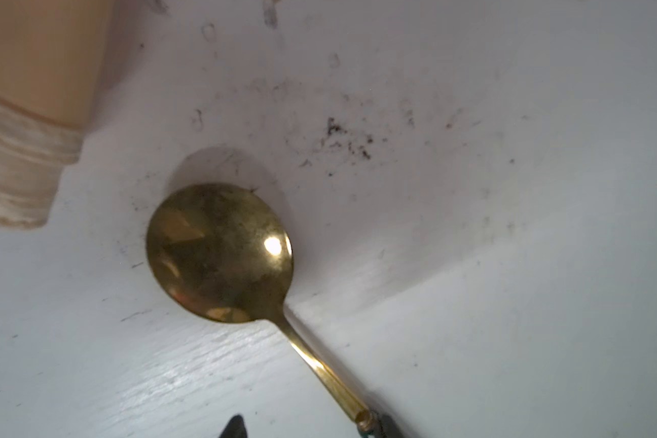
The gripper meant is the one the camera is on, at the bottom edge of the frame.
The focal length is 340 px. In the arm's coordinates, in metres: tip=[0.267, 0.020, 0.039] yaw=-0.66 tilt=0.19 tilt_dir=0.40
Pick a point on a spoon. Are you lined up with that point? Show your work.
Spoon: pixel (220, 252)
Going straight down, the gripper lands at: (298, 362)
Gap right in the picture ≈ -0.024 m
Gap up in the picture ≈ 0.044 m
Picture right, in the arm's axes = (cos(yaw), sin(yaw)) = (cos(-0.66), sin(-0.66)) = (0.790, -0.613)
Picture up, in the arm's axes = (-sin(yaw), cos(yaw)) = (0.613, 0.790)
Move = gap right × picture right + gap up × picture up = -0.024 × (0.790, -0.613) + 0.044 × (0.613, 0.790) = (0.008, 0.049) m
New position = tip + move = (0.267, 0.020) + (0.008, 0.049) = (0.275, 0.069) m
Length of the move = √(0.008² + 0.049²) = 0.050 m
Lined up (within 0.02 m)? 0.050 ≥ 0.02, so no
